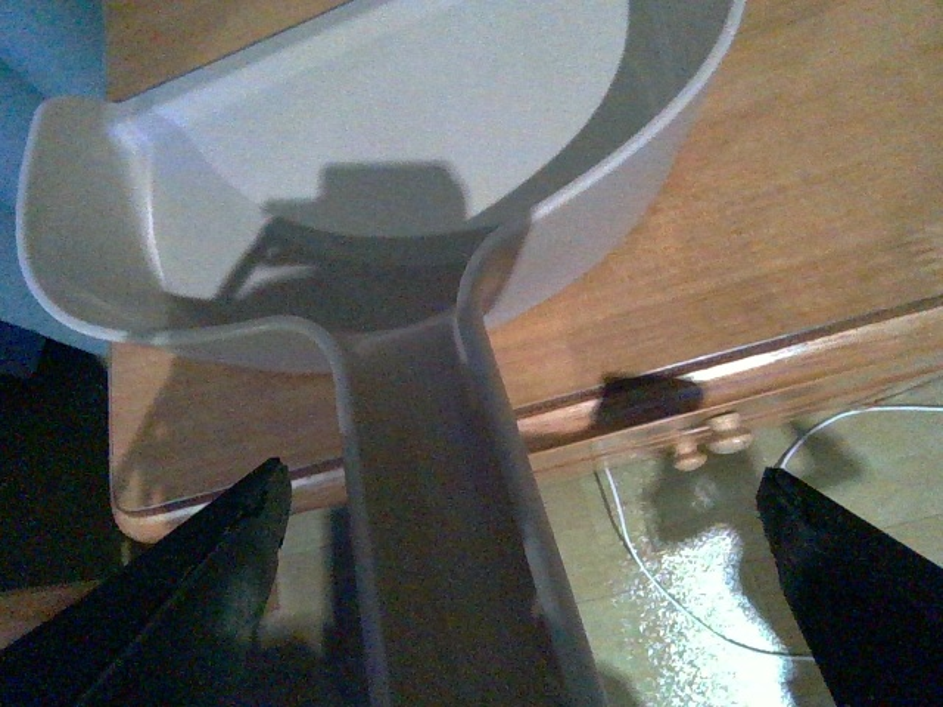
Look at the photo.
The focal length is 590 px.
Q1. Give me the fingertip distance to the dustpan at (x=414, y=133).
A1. Distance from the fingertips to the dustpan at (x=414, y=133): 14.7 cm.

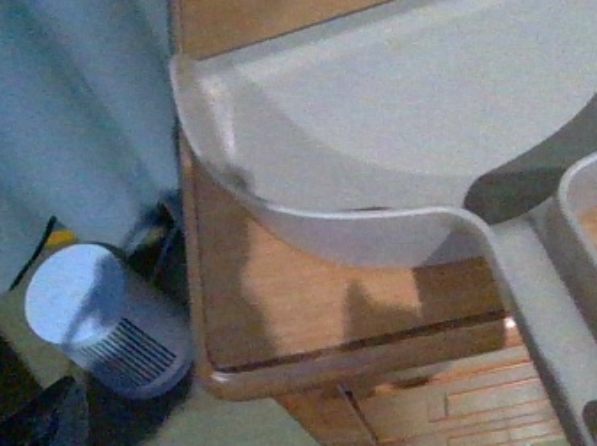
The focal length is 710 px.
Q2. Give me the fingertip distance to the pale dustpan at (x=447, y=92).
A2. Distance from the fingertips to the pale dustpan at (x=447, y=92): 26.5 cm.

